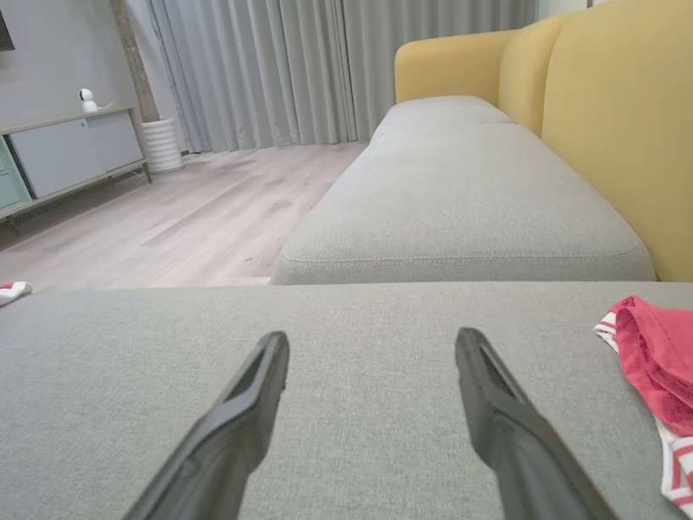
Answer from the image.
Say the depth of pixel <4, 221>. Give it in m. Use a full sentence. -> In camera coordinates, pixel <4, 221> has a depth of 2.37 m.
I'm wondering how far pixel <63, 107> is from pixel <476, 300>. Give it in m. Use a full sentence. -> The Euclidean distance from pixel <476, 300> to pixel <63, 107> measures 3.13 m.
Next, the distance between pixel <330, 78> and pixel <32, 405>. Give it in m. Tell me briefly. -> Straight-line distance, pixel <330, 78> to pixel <32, 405>: 3.66 m.
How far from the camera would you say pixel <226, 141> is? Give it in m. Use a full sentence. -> The depth of pixel <226, 141> is 3.99 m.
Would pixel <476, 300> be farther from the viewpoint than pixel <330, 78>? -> no
